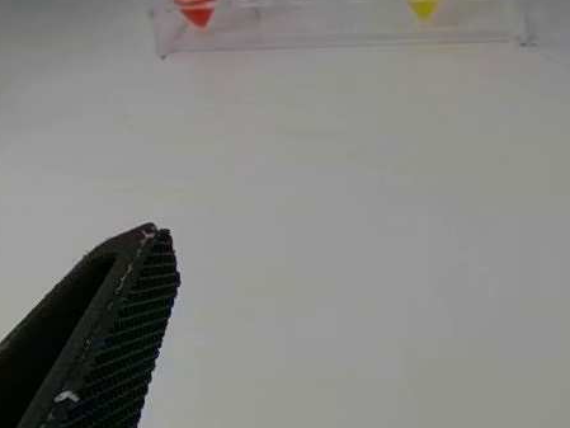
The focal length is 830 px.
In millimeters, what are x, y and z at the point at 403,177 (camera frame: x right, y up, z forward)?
(59, 18, 404)

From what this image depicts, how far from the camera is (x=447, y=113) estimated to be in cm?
45.0

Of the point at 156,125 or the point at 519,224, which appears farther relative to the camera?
the point at 156,125

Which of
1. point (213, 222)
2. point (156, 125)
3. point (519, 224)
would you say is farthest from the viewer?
point (156, 125)

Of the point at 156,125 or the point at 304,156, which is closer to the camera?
the point at 304,156

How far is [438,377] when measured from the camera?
29.0 centimetres

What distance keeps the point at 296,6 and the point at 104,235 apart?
0.271 m

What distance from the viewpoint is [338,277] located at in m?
0.346

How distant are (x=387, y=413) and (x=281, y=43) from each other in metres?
0.328

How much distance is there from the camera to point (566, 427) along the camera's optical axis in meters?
0.262

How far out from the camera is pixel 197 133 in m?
0.464

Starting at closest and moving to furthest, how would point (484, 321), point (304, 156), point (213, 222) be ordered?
point (484, 321)
point (213, 222)
point (304, 156)

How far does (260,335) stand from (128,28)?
342 millimetres

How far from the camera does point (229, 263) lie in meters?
0.364

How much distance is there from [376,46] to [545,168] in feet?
0.578

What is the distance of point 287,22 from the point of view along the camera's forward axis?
0.569 m

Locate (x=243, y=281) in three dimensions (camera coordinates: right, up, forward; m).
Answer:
(-0.016, -0.029, 0.352)

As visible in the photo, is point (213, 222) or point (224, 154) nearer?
point (213, 222)

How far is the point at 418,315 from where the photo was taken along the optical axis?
31.9 centimetres

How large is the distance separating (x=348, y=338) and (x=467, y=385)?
0.169 feet

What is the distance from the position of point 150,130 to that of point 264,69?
0.088 metres

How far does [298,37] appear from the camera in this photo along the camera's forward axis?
55.1cm

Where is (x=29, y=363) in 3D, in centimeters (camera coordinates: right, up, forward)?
(-2.9, -1.7, 10.0)
